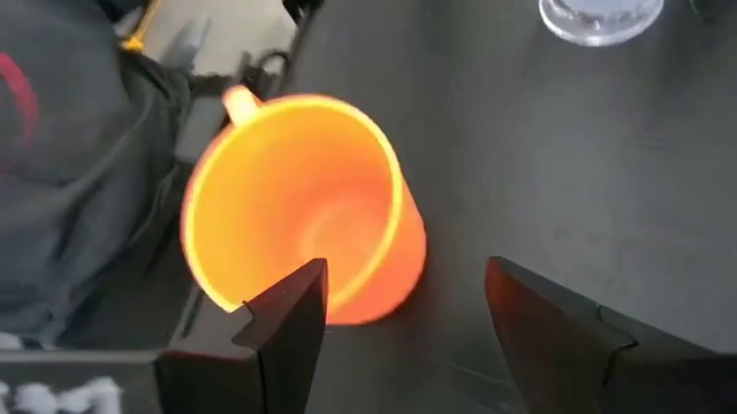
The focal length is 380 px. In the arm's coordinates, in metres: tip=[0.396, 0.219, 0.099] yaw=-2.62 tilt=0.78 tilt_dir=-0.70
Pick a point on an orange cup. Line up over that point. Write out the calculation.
Orange cup: at (297, 197)
Spot straight below the gripper: (452, 307)
Gap right in the image ≈ -0.069 m
Gap up in the image ≈ 0.054 m
Image right, in the arm's axes = (cos(yaw), sin(yaw)) = (cos(-2.62), sin(-2.62)) = (-0.867, -0.498)
Image up, in the arm's axes = (-sin(yaw), cos(yaw)) = (0.498, -0.867)
Move = gap right × image right + gap up × image up = -0.069 × (-0.867, -0.498) + 0.054 × (0.498, -0.867) = (0.087, -0.012) m
Goal = tip + move = (0.396, 0.219) + (0.087, -0.012) = (0.483, 0.207) m
Distance to move = √(0.087² + (-0.012)²) = 0.088 m
Already lined up (within 0.02 m)? 0.088 ≥ 0.02, so no
